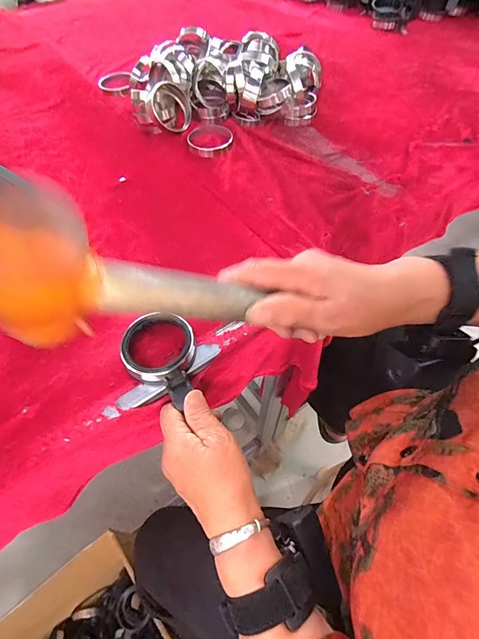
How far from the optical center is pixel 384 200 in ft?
1.49

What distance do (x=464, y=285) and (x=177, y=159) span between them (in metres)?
0.44

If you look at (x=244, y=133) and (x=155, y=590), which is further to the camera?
(x=244, y=133)

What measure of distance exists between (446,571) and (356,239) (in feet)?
1.10

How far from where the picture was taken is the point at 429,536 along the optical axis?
19.3cm

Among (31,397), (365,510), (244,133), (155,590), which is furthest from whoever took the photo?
(244,133)

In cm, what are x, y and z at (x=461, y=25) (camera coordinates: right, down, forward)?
(54.5, -72.1, 83.7)

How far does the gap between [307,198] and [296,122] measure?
0.675 ft

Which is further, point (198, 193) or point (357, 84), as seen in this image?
point (357, 84)

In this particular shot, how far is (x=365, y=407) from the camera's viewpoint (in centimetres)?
46.0

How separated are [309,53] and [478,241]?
4.445ft

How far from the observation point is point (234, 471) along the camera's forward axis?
267 millimetres

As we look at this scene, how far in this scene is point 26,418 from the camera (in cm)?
30.8

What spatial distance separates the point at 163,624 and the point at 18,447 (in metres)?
0.38

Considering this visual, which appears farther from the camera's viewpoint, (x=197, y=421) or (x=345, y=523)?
(x=345, y=523)

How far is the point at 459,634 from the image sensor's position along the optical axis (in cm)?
15.8

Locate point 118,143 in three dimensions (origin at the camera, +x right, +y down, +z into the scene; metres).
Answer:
(-0.195, -0.284, 0.552)

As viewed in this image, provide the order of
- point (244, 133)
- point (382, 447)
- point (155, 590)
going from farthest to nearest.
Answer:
point (244, 133) → point (155, 590) → point (382, 447)

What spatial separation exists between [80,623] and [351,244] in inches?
35.79

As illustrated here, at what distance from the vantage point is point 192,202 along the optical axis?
0.47m

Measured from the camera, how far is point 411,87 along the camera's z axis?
640mm

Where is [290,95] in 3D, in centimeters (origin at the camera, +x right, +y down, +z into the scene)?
(8.0, -35.3, 54.0)

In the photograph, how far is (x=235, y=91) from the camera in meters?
0.54
